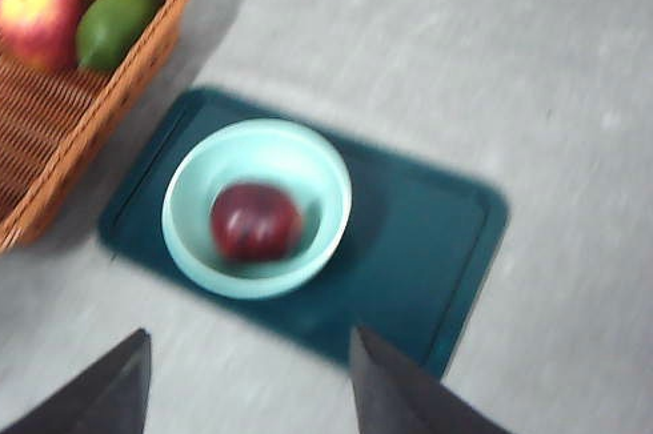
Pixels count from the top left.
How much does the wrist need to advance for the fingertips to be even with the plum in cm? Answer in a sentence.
Projected onto the approach axis, the distance from the fingertips to the plum comes to 24.3 cm.
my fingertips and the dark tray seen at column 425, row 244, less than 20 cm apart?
no
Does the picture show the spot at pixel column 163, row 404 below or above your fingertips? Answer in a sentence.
The spot at pixel column 163, row 404 appears below the fingertips in the picture.
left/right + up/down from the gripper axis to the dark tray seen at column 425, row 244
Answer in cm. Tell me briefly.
Move 12.2 cm right and 10.3 cm down.
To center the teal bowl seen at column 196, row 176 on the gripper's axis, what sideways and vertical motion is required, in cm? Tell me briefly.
Go 3.6 cm left and 6.0 cm down.
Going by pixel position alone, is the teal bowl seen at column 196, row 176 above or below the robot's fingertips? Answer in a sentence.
In the picture, the teal bowl seen at column 196, row 176 is above the robot's fingertips.
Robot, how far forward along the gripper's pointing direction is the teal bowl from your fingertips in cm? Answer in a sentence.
The approach depth from the fingertips to the teal bowl is about 28.7 cm.
